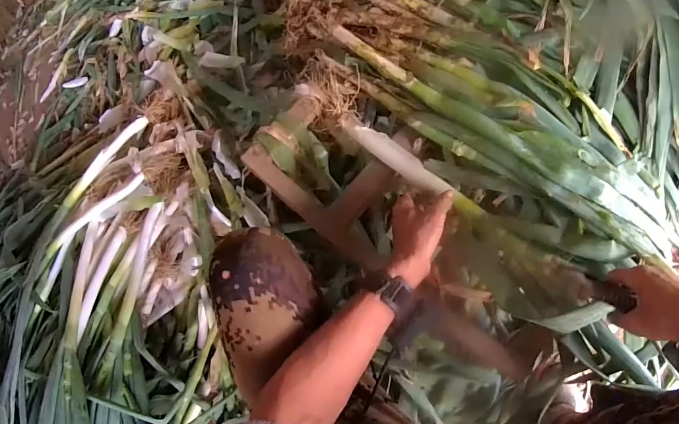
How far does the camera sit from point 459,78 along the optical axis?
54.5cm

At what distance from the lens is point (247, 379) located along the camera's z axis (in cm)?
41.8

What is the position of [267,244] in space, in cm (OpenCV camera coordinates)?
(-7.8, 3.4, 43.1)

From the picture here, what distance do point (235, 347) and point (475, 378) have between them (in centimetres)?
56.3

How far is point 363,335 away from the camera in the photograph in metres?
0.418

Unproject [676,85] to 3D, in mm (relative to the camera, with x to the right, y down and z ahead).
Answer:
(485, -200, 426)

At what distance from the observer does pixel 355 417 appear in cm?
44.4

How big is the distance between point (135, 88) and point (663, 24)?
115.0 cm

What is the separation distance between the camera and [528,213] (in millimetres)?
493

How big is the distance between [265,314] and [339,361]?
91mm

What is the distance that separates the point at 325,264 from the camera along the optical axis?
865 millimetres

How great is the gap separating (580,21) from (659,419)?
58.3cm

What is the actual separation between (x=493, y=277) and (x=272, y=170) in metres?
0.370

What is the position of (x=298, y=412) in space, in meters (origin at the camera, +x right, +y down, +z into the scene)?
(-0.050, 0.185, 0.351)

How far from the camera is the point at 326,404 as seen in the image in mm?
370

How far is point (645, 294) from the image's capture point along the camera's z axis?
12.54 inches

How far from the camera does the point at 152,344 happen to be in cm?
83.6
